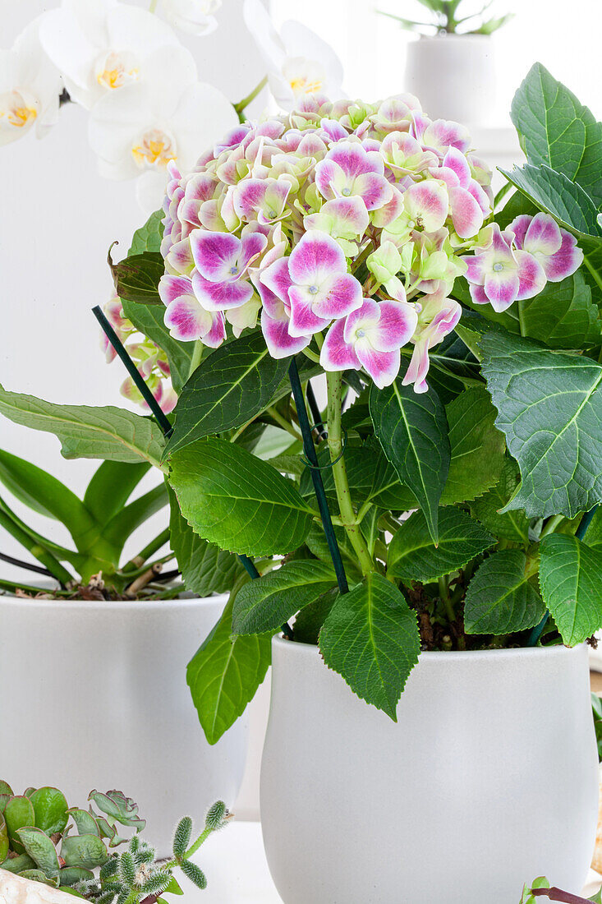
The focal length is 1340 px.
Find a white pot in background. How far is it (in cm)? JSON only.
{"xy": [454, 77], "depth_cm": 145.1}
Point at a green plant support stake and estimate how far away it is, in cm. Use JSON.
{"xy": [317, 476], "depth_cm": 63.6}
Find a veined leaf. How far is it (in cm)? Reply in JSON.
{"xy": [413, 442], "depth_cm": 59.7}
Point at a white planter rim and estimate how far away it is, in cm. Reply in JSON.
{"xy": [443, 653], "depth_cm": 63.6}
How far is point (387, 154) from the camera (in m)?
0.587
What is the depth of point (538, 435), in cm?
55.6
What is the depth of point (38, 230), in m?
1.317
